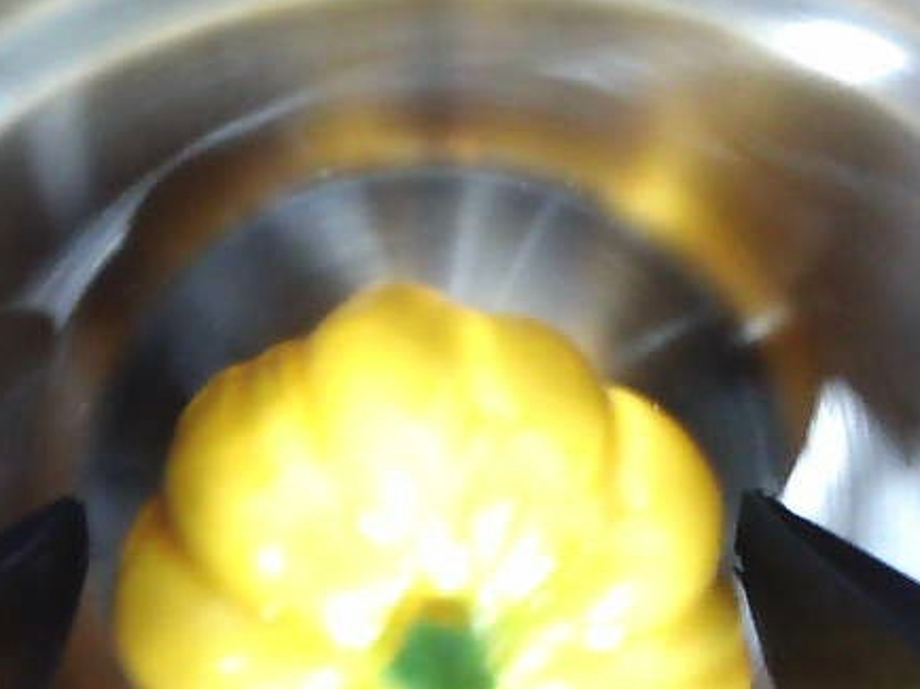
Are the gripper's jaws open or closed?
Open
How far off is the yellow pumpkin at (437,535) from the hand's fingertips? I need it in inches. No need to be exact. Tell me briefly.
Close to 1 inch.
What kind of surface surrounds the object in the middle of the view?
A shiny metal bowl or pot
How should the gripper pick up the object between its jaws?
Close the jaws gently on its opposite sides, then lift it straight up so it clears the rim.
